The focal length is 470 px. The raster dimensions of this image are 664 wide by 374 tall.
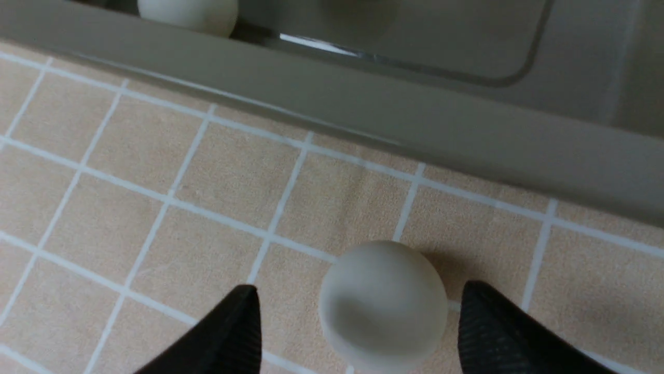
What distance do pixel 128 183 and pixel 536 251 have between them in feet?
0.542

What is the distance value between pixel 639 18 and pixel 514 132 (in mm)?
133

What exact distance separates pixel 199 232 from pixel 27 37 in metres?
0.093

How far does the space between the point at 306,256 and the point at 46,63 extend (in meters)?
0.168

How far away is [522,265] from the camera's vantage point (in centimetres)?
16.2

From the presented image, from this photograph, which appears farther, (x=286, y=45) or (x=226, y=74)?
(x=286, y=45)

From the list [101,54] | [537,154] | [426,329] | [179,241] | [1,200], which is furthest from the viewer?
[1,200]

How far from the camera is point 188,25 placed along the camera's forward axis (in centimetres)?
18.4

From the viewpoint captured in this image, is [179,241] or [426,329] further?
[179,241]

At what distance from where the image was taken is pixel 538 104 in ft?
0.573

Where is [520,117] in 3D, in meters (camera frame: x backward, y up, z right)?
(-0.085, 0.014, 0.032)

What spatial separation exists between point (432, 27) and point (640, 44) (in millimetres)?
76

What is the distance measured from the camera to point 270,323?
172 millimetres

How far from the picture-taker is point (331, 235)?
0.584ft

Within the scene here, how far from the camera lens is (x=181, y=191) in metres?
0.196

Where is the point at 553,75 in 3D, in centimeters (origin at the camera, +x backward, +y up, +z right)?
(-17.7, 4.5, 7.9)

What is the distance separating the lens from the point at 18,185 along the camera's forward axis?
213mm

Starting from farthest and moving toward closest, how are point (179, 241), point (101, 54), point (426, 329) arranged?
1. point (179, 241)
2. point (426, 329)
3. point (101, 54)

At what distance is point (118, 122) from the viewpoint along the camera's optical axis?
0.213 metres

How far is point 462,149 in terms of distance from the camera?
0.284 feet

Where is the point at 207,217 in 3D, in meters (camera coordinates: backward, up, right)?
(-0.191, -0.009, -0.054)

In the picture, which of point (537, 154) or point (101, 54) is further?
point (101, 54)

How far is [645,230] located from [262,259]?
0.134 metres
